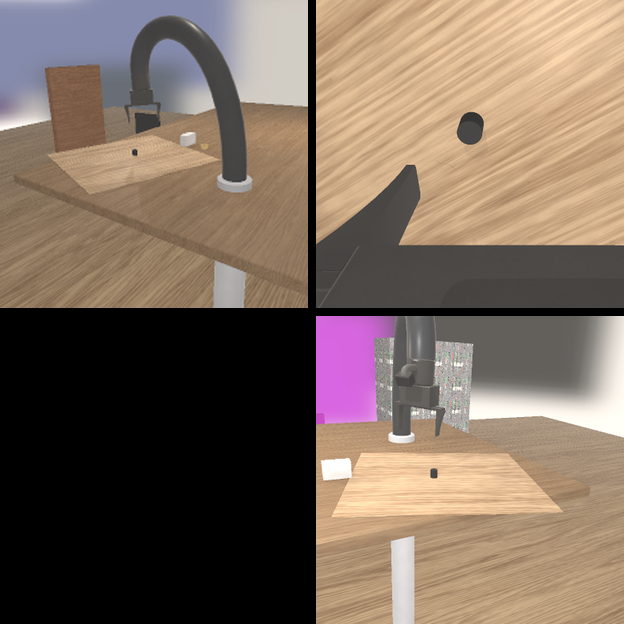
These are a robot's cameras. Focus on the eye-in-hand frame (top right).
How far is the cap laterally from where the fingertips are (mm)? Answer in a sentence.
Answer: With respect to the gripper tips, the lateral displacement of the cap is 39 mm to the left.
How far does the hand need to go straight ahead to be even with the cap (mm)? Answer in a sentence.
Answer: The approach depth from the fingertips to the cap is about 92 mm.
